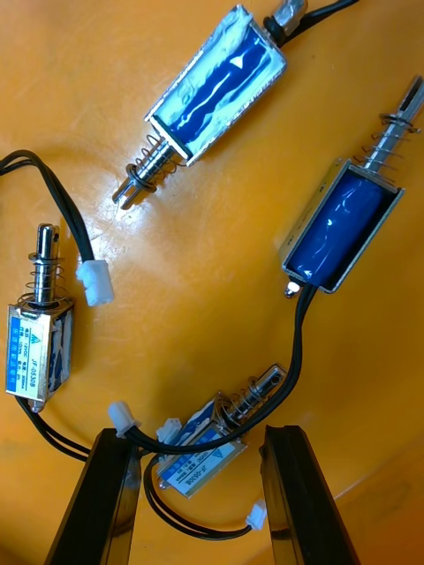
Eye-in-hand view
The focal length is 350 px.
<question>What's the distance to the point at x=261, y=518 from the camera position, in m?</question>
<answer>It's about 0.123 meters away.</answer>
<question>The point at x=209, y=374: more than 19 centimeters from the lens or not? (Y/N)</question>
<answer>N</answer>
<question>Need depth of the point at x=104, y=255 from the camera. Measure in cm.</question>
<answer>I'd say 10.5 centimeters.</answer>
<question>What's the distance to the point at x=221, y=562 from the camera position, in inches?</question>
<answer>That's 5.4 inches.</answer>
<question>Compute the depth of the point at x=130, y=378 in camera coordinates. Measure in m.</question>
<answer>About 0.117 meters.</answer>
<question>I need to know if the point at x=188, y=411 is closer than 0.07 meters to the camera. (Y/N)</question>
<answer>N</answer>
